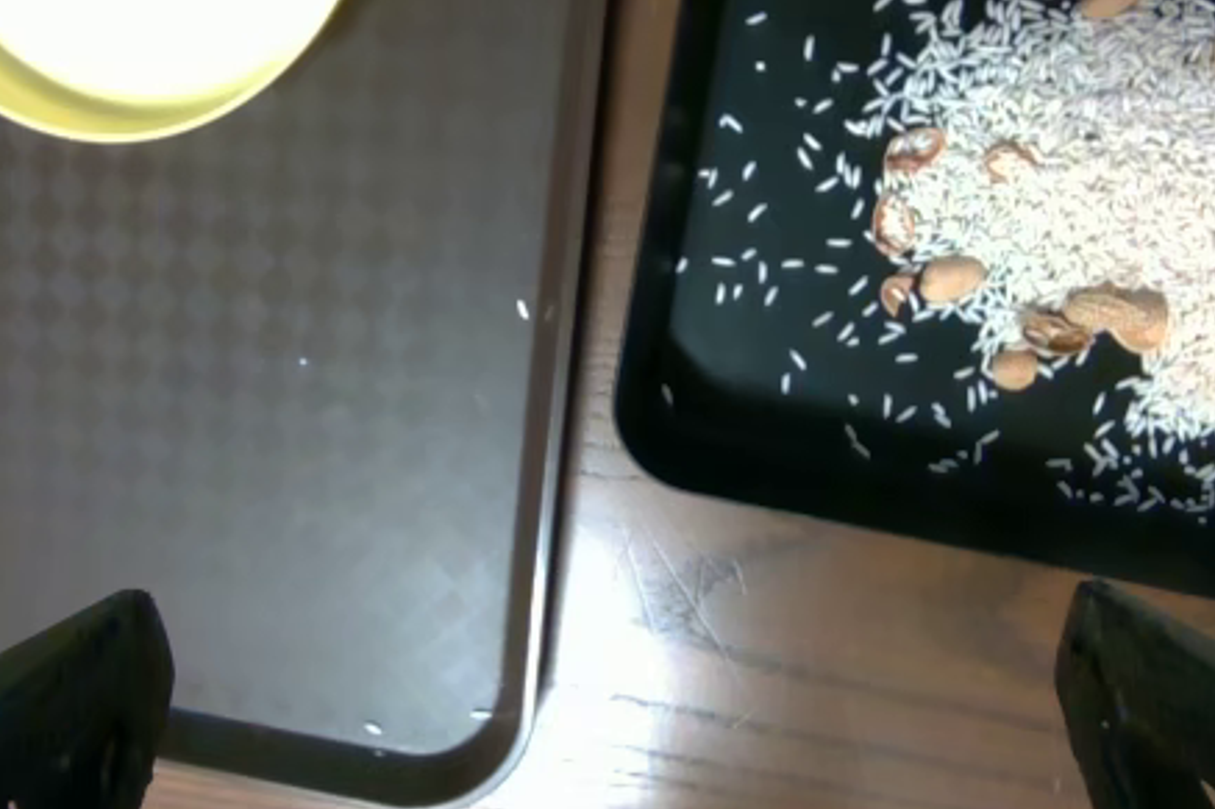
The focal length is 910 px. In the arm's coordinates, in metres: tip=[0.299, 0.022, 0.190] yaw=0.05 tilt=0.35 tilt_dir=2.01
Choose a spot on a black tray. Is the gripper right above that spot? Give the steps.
Black tray: at (743, 440)
Going straight down, the gripper lands at: (683, 377)
Offset right in the image: about 0.020 m
Offset up in the image: about -0.020 m
Image right, in the arm's axes = (cos(yaw), sin(yaw)) = (cos(0.05), sin(0.05)) = (0.999, 0.050)
Image up, in the arm's axes = (-sin(yaw), cos(yaw)) = (-0.050, 0.999)
Move = offset right * image right + offset up * image up = 0.020 * (0.999, 0.050) + (-0.020) * (-0.050, 0.999) = (0.021, -0.019) m
Goal = tip + move = (0.299, 0.022) + (0.021, -0.019) = (0.320, 0.003) m
Length of the move = sqrt(0.021^2 + (-0.019)^2) = 0.028 m
Lined up (within 0.02 m)? 0.028 >= 0.02, so no
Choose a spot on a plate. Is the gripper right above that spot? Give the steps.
Plate: at (112, 31)
Going straight down, the gripper lands at: (683, 377)
Offset right in the image: about -0.194 m
Offset up in the image: about 0.113 m
Image right, in the arm's axes = (cos(yaw), sin(yaw)) = (cos(0.05), sin(0.05)) = (0.999, 0.050)
Image up, in the arm's axes = (-sin(yaw), cos(yaw)) = (-0.050, 0.999)
Move = offset right * image right + offset up * image up = -0.194 * (0.999, 0.050) + 0.113 * (-0.050, 0.999) = (-0.199, 0.103) m
Goal = tip + move = (0.299, 0.022) + (-0.199, 0.103) = (0.100, 0.125) m
Length of the move = sqrt((-0.199)^2 + 0.103^2) = 0.224 m
Lined up (within 0.02 m)? 0.224 >= 0.02, so no
